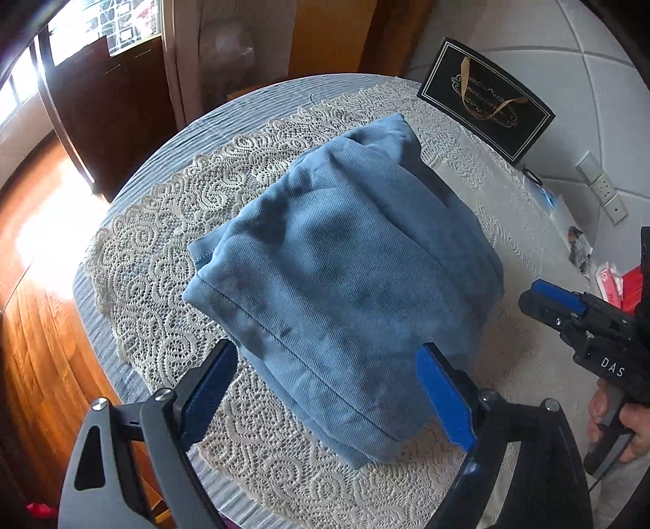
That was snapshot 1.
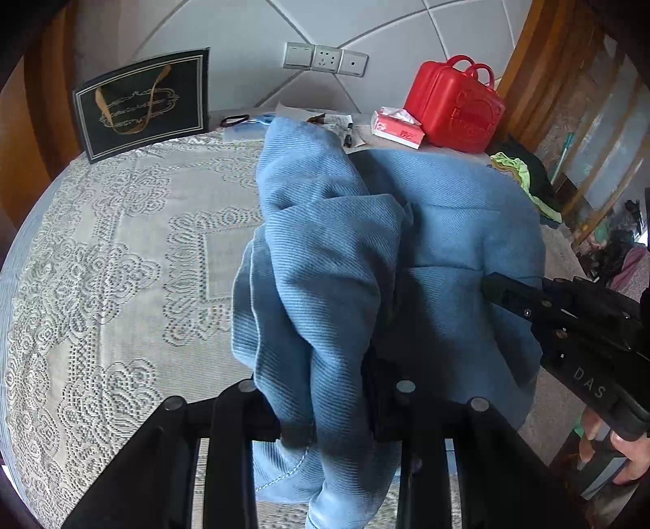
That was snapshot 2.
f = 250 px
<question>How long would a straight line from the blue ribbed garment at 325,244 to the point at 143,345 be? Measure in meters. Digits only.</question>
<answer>0.210</answer>
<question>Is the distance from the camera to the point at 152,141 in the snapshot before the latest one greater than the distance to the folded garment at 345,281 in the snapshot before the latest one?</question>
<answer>Yes</answer>
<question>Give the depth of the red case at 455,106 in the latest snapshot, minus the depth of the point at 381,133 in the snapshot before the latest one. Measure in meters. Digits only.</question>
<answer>0.266</answer>
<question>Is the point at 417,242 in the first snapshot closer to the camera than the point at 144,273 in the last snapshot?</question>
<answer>Yes</answer>
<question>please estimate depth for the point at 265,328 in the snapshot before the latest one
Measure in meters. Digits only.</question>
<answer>0.153</answer>
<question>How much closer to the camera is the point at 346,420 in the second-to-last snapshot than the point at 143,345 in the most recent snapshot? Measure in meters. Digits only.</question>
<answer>0.042</answer>
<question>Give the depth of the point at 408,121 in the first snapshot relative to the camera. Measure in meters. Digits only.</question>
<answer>0.378</answer>
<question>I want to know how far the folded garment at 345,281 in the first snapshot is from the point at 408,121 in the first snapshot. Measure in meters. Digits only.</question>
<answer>0.382</answer>
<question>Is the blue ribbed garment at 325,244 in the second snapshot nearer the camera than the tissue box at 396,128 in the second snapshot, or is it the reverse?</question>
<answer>blue ribbed garment</answer>
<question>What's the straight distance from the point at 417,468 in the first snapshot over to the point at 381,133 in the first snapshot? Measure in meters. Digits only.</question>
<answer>0.297</answer>
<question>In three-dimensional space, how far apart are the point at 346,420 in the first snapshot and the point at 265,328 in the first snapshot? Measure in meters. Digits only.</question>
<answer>0.079</answer>
